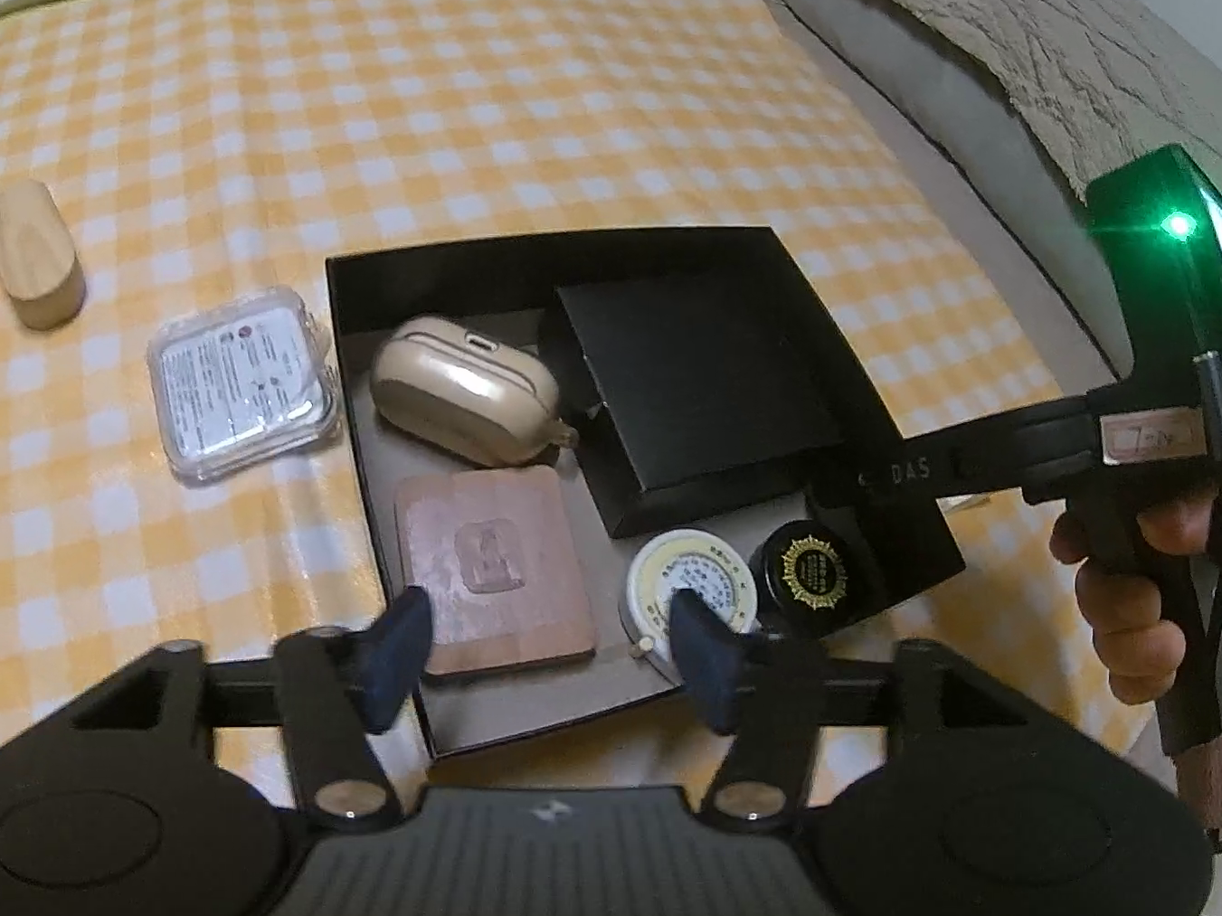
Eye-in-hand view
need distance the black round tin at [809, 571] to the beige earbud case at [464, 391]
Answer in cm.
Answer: 15.3
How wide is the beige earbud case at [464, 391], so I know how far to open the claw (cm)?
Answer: 4.6
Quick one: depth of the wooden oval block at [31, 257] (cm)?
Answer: 23.8
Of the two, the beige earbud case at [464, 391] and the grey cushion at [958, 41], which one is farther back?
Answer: grey cushion
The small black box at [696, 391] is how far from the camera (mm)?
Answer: 257
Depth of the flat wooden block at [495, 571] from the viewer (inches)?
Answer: 9.1
